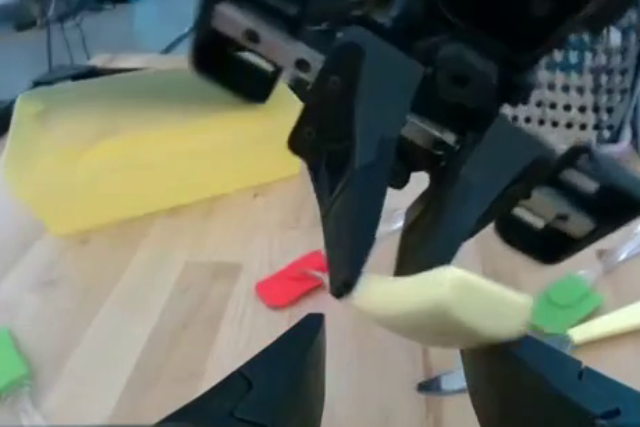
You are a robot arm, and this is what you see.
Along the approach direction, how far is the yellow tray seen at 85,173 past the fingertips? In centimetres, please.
26
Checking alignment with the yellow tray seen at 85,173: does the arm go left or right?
left
